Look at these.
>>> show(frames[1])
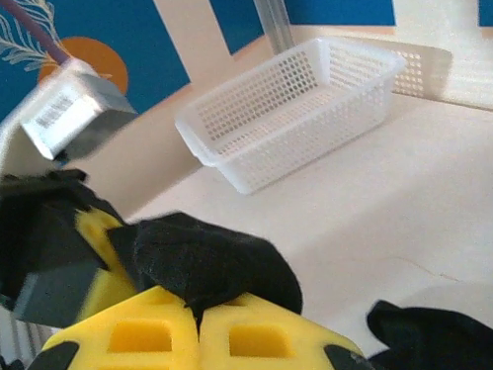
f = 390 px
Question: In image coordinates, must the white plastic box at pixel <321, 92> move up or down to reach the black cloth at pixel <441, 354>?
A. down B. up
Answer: A.

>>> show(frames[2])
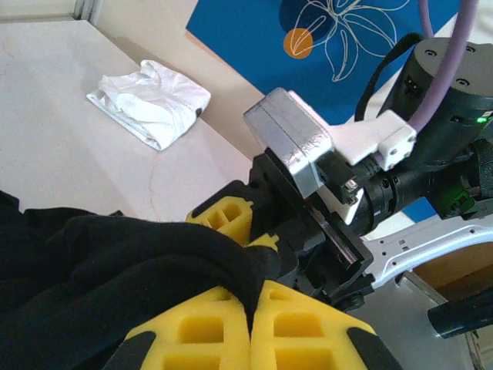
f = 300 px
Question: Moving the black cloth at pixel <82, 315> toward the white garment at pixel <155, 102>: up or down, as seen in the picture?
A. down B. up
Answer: B.

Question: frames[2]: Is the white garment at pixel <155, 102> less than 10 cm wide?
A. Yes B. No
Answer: B.

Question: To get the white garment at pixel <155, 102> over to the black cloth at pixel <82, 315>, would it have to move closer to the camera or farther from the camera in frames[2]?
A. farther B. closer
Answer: B.

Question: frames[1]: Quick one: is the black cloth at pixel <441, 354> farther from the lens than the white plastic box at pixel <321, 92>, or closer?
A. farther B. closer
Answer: B.

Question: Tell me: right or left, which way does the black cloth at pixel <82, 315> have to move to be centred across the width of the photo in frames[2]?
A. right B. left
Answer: A.

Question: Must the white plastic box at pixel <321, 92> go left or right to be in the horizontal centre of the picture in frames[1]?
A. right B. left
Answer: B.

